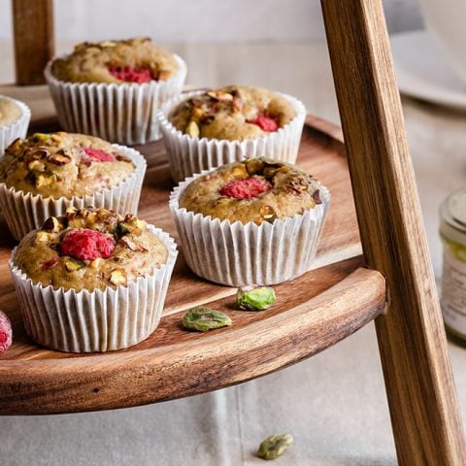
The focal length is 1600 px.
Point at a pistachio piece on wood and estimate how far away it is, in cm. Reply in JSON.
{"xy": [205, 319], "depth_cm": 65.0}
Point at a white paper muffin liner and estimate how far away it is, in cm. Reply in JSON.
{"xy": [95, 309], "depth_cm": 64.0}
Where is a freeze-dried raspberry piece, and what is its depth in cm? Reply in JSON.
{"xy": [86, 245], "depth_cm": 64.7}
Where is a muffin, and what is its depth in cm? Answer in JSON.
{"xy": [92, 281], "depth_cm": 63.7}
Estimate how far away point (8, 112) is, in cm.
81.2
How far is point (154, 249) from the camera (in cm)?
66.1
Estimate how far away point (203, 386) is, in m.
0.61
